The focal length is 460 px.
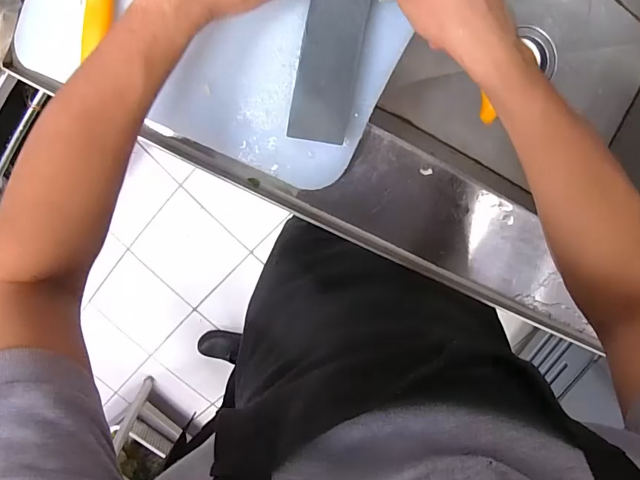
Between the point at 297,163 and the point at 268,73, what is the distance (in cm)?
8.9

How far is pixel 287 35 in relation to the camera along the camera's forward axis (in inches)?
14.72

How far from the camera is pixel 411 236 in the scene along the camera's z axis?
0.47 m

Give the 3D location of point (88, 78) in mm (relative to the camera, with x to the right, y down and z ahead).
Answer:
(-152, -100, 252)

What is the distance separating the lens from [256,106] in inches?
15.76

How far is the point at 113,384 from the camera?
5.539 feet

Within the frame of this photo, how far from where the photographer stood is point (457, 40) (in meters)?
0.29

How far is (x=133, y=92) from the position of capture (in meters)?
0.27

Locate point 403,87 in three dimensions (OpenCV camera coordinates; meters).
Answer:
(0.133, -0.248, 0.702)

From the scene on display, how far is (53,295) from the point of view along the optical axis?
23.1cm

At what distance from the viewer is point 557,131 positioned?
0.27m

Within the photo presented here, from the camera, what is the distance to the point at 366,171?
17.61 inches

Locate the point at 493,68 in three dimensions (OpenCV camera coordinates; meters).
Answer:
(0.117, -0.118, 0.281)
